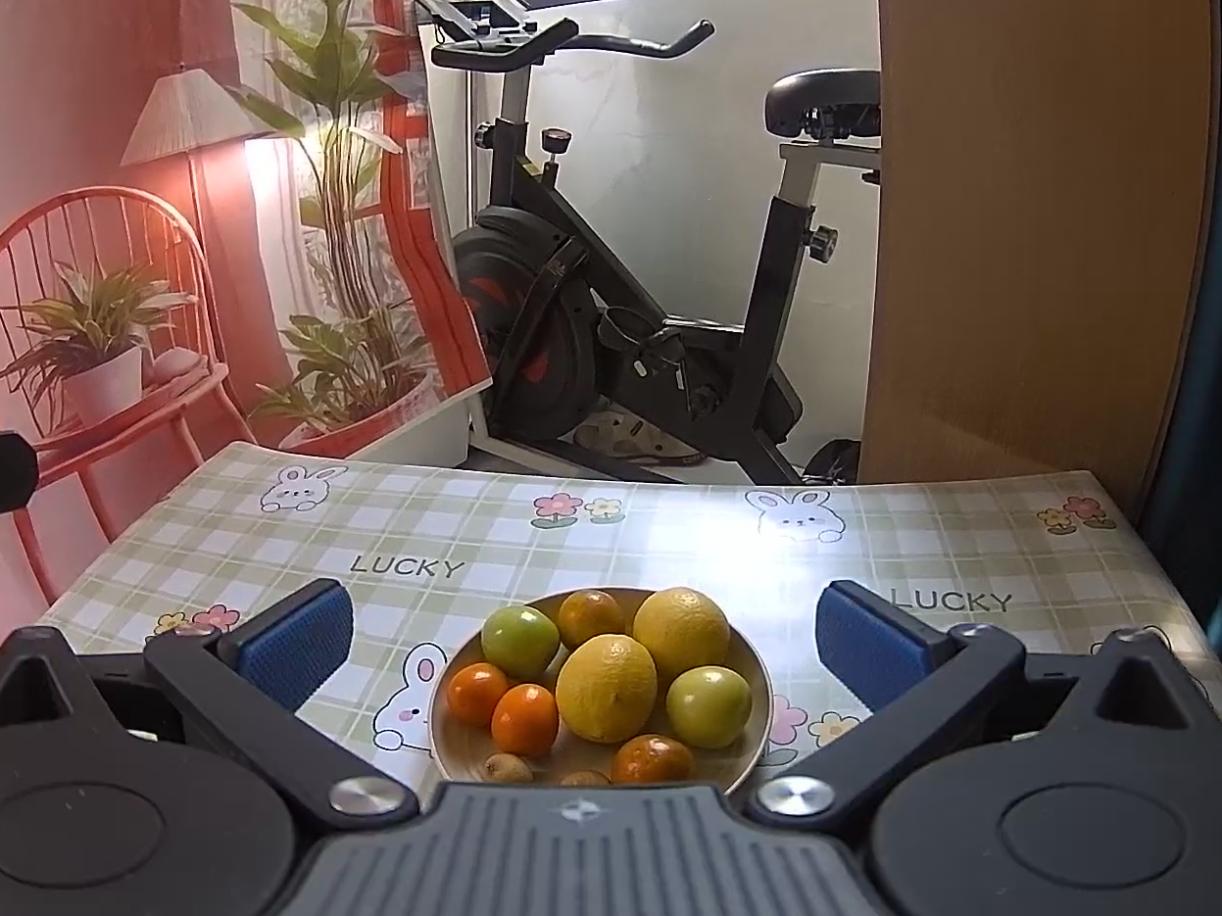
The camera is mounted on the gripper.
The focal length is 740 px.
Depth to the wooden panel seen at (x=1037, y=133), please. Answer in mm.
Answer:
Measured from the camera, the wooden panel seen at (x=1037, y=133) is 487 mm away.
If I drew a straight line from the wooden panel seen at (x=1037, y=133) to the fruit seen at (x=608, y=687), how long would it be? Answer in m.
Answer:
Measured in 3D, the distance from the wooden panel seen at (x=1037, y=133) to the fruit seen at (x=608, y=687) is 0.533 m.
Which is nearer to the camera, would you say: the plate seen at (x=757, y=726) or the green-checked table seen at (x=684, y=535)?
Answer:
Looking at the plate seen at (x=757, y=726) and the green-checked table seen at (x=684, y=535), the camera sits closer to the plate.
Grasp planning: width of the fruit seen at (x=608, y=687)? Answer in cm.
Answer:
Edge to edge, the fruit seen at (x=608, y=687) spans 5.4 cm.
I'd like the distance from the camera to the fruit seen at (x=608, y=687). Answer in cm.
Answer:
Measured from the camera, the fruit seen at (x=608, y=687) is 35.4 cm away.
